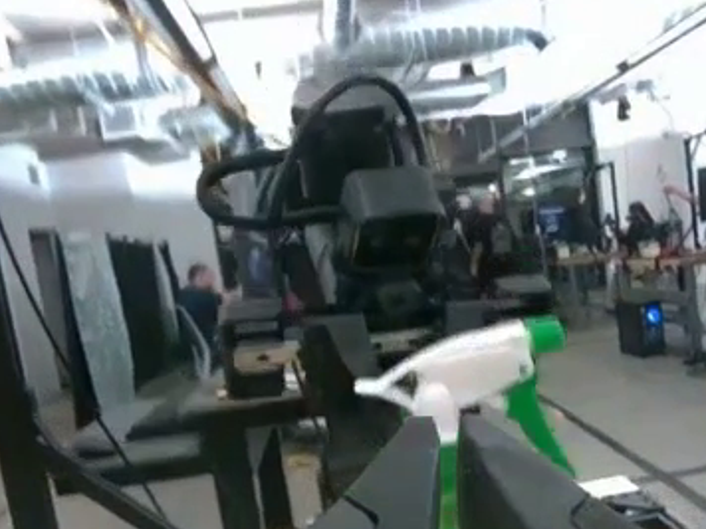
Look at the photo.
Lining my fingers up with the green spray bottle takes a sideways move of 2.7 cm to the right.
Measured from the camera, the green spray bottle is 27.9 cm away.
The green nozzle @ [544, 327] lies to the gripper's right.
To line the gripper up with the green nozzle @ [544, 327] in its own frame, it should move 5.7 cm to the right and 4.0 cm down.
